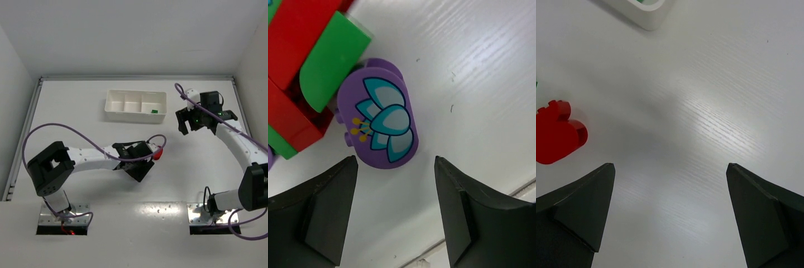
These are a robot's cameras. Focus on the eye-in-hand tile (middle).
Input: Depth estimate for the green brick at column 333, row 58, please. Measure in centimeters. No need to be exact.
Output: 10 centimeters
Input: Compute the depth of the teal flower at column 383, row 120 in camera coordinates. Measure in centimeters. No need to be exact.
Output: 12 centimeters
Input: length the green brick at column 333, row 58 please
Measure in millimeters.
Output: 44 millimeters
